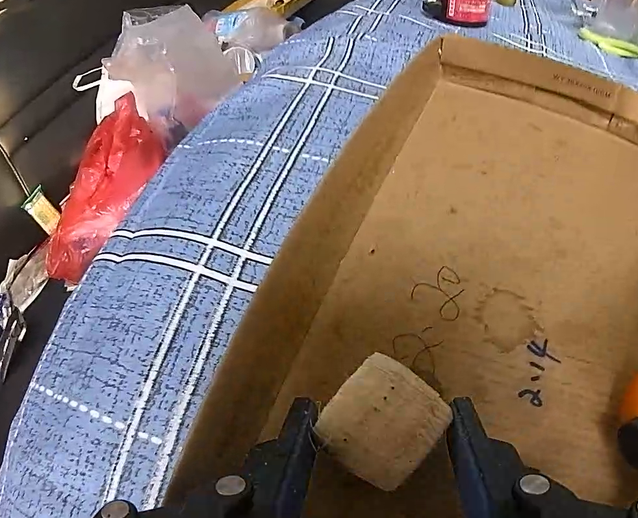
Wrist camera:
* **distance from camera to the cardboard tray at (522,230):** 17 centimeters
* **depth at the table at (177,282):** 16 centimeters
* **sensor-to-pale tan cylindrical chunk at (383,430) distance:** 10 centimeters
